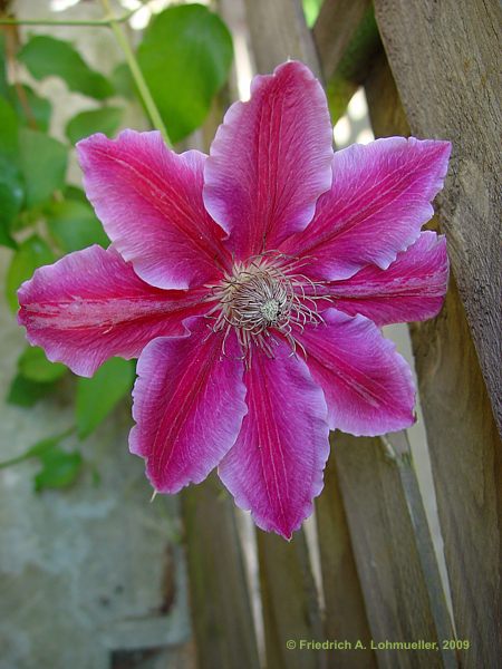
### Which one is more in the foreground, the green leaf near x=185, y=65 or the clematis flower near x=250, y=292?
The clematis flower, I think.

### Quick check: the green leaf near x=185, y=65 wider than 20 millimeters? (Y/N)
Y

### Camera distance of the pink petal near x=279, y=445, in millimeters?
Looks like 275 millimeters.

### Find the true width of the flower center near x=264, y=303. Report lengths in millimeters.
roughly 32 millimeters

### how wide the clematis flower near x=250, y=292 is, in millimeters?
About 120 millimeters, judging by the image.

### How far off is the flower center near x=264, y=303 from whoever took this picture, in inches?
10.9 inches.

